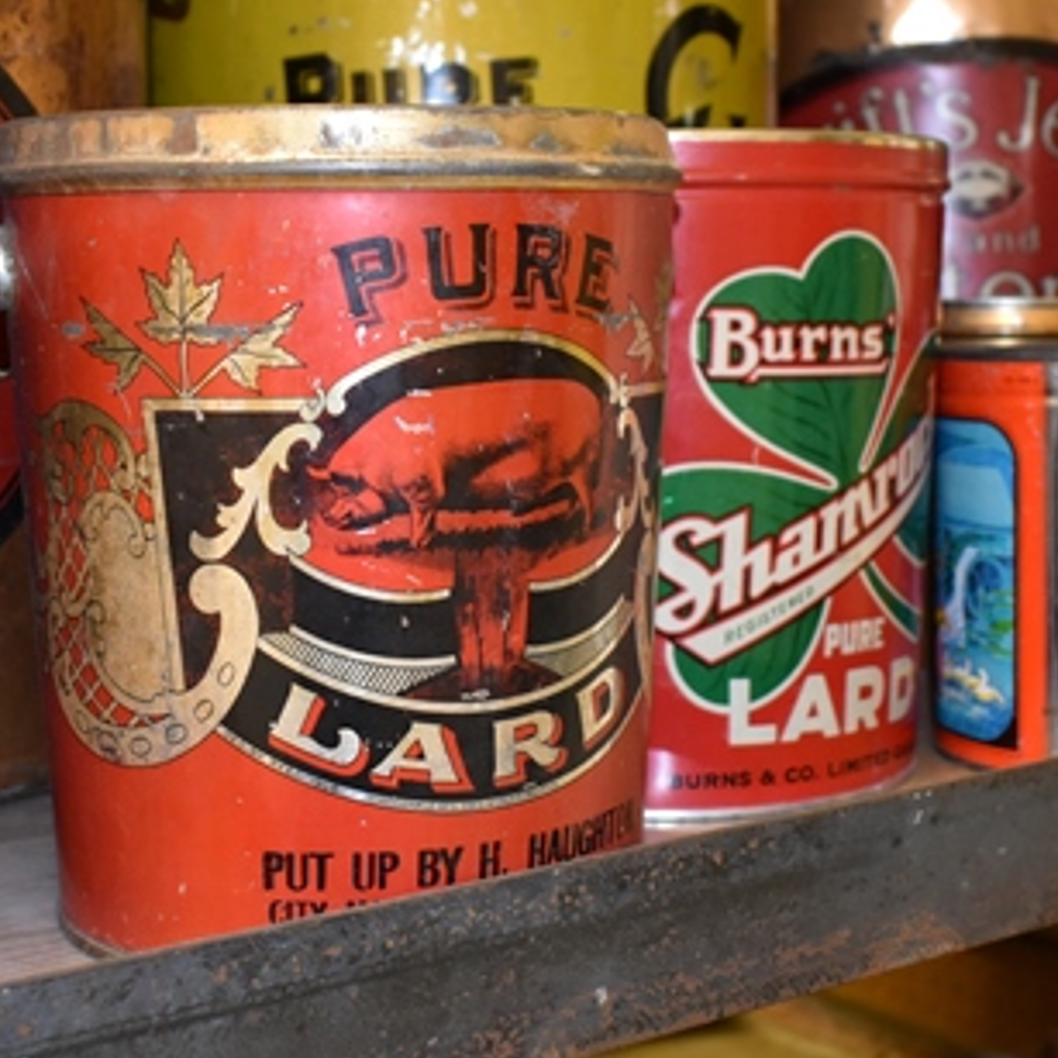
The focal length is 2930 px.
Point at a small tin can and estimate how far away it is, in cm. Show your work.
Location: (332, 494)
Edges: (304, 914), (360, 115)
Size in the image = sqrt((360 - 304)^2 + (914 - 115)^2) = 801 px
Real size ≈ 20.3 cm
Distance from the camera = focal length * real size / size in the image = 2930 * 20.3 / 801 = 74.3 cm
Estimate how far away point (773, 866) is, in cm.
78.7
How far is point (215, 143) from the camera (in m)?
0.73
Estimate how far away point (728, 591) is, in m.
0.88
